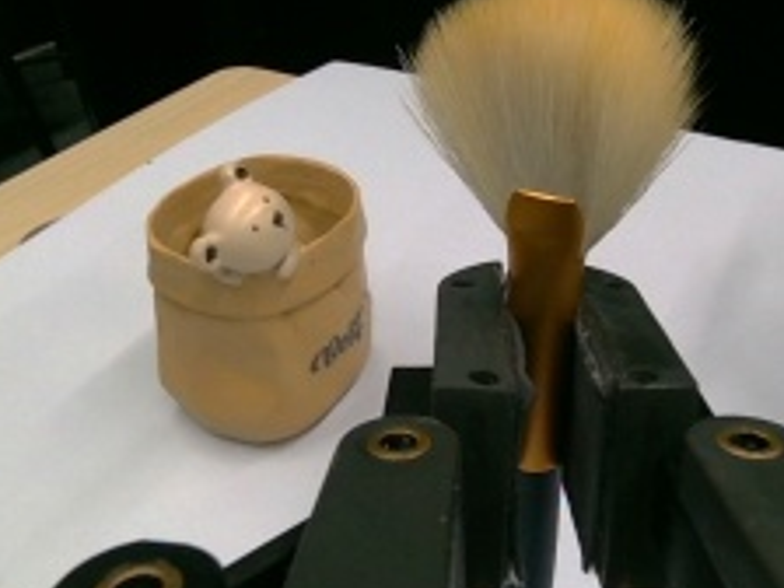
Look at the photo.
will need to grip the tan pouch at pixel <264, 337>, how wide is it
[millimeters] 72 mm
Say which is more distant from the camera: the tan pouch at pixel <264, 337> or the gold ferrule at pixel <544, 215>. The tan pouch
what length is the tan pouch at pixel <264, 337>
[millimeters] 106 mm
